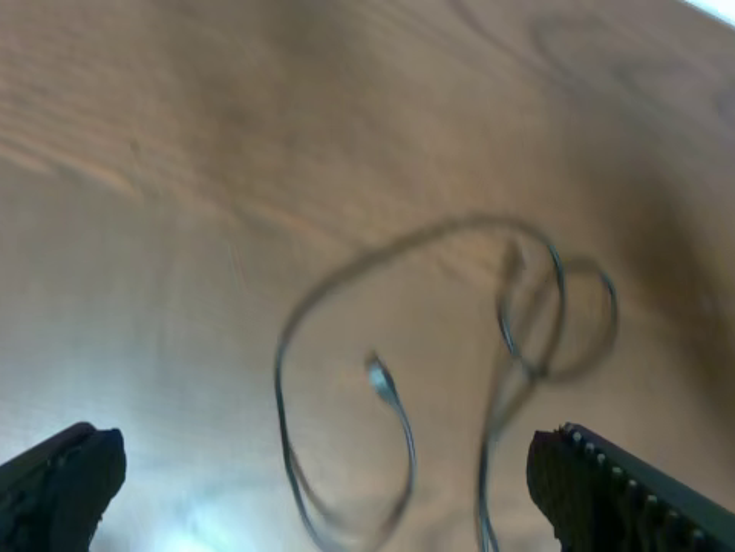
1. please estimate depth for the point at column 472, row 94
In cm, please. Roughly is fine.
45
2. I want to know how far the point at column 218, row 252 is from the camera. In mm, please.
365
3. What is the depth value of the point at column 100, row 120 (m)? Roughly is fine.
0.34
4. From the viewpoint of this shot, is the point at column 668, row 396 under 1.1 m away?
yes
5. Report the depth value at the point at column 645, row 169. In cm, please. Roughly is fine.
52
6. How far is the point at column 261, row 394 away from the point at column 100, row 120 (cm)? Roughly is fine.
23
